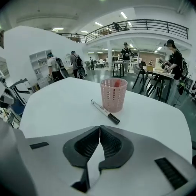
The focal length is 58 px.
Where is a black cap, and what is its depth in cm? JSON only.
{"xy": [113, 119], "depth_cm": 16.8}
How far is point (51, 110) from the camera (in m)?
0.23
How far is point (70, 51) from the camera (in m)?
2.57
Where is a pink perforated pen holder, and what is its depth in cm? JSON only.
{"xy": [113, 94], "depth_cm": 16.3}
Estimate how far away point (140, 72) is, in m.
1.39
